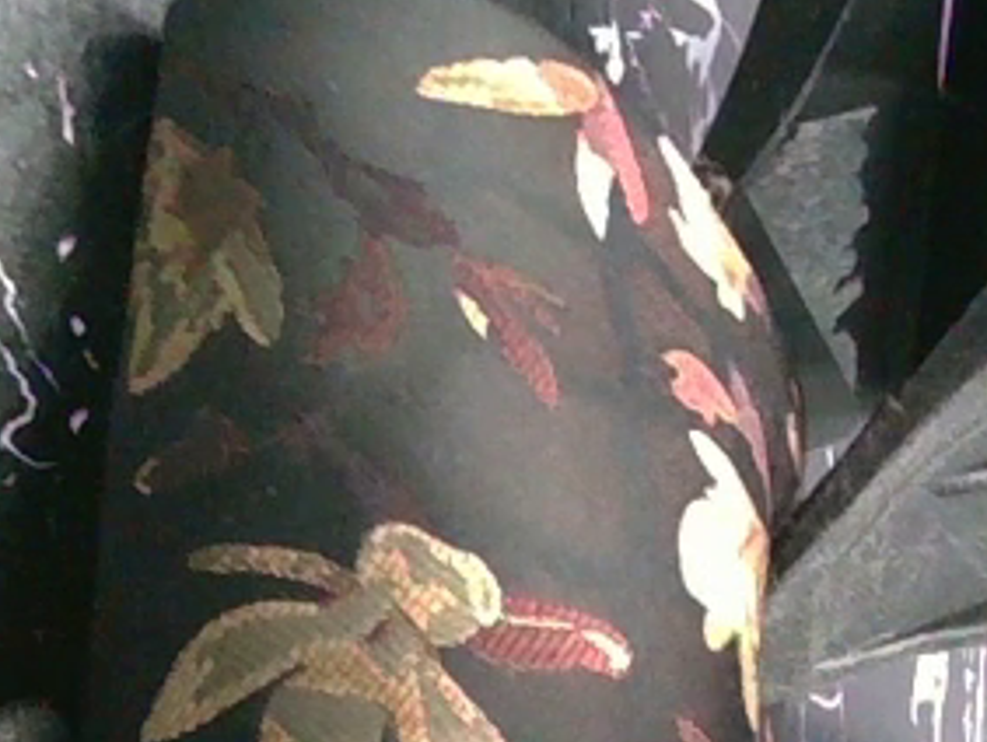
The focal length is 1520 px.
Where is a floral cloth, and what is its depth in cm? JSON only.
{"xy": [453, 425], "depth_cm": 13.5}
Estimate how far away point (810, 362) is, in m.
0.228
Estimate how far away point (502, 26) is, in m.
0.149
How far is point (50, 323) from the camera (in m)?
0.147
